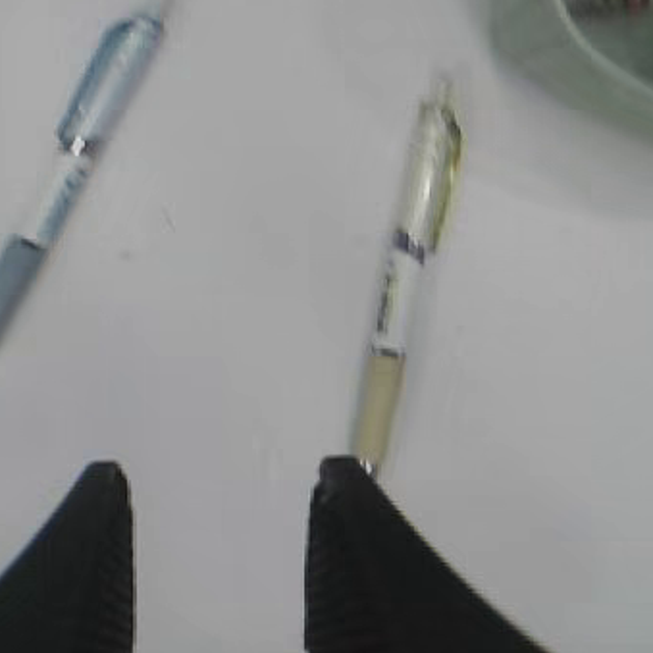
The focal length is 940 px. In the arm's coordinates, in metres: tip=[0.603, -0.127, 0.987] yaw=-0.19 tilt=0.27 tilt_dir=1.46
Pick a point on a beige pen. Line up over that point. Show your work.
Beige pen: pixel (434, 160)
Where the gripper would land: (217, 269)
Offset right in the picture ≈ 0.070 m
Offset up in the picture ≈ 0.036 m
Picture right, in the arm's axes = (cos(yaw), sin(yaw)) = (cos(-0.19), sin(-0.19)) = (0.982, -0.189)
Picture up, in the arm's axes = (-sin(yaw), cos(yaw)) = (0.189, 0.982)
Move = offset right * picture right + offset up * picture up = 0.070 * (0.982, -0.189) + 0.036 * (0.189, 0.982) = (0.076, 0.022) m
Target = tip + move = (0.603, -0.127) + (0.076, 0.022) = (0.679, -0.105) m
Length of the move = sqrt(0.076^2 + 0.022^2) = 0.079 m
Lined up before the move (within 0.02 m)? 0.079 >= 0.02, so no
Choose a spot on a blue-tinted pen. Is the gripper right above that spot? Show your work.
Blue-tinted pen: pixel (130, 45)
Where the gripper would land: (217, 269)
Offset right in the picture ≈ -0.028 m
Offset up in the picture ≈ 0.074 m
Picture right, in the arm's axes = (cos(yaw), sin(yaw)) = (cos(-0.19), sin(-0.19)) = (0.982, -0.189)
Picture up, in the arm's axes = (-sin(yaw), cos(yaw)) = (0.189, 0.982)
Move = offset right * picture right + offset up * picture up = -0.028 * (0.982, -0.189) + 0.074 * (0.189, 0.982) = (-0.014, 0.078) m
Target = tip + move = (0.603, -0.127) + (-0.014, 0.078) = (0.589, -0.049) m
Length of the move = sqrt((-0.014)^2 + 0.078^2) = 0.079 m
Lined up (within 0.02 m)? 0.079 >= 0.02, so no
